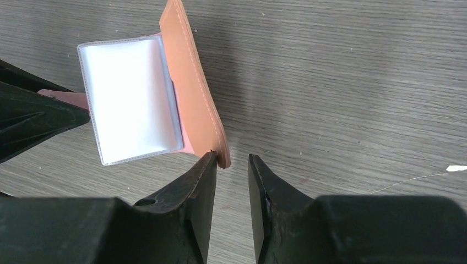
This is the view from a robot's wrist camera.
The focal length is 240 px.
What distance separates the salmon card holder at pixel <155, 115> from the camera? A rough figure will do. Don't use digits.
One hundred ninety-one millimetres

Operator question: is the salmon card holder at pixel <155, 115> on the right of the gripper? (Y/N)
N

